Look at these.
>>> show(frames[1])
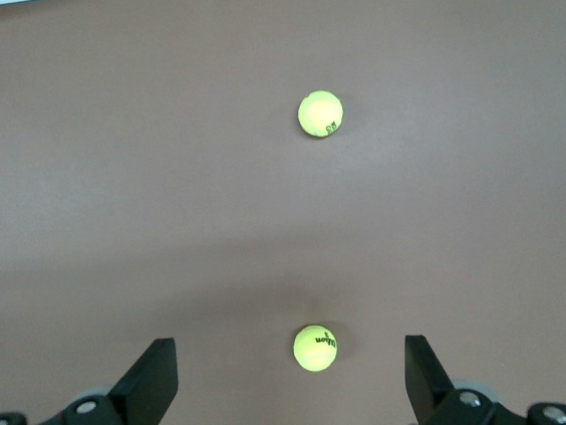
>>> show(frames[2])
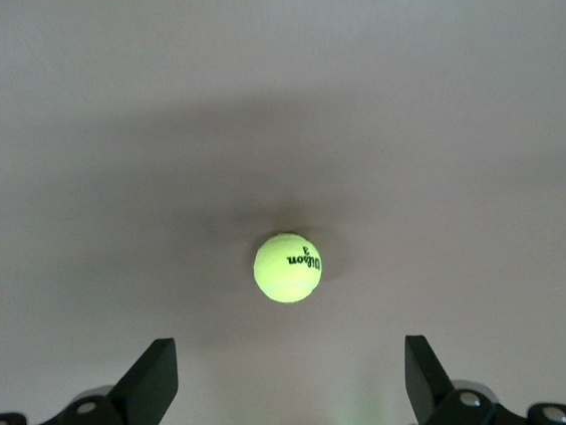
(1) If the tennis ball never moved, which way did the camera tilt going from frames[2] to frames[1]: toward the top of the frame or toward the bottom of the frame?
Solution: toward the top of the frame
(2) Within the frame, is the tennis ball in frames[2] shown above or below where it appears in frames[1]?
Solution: above
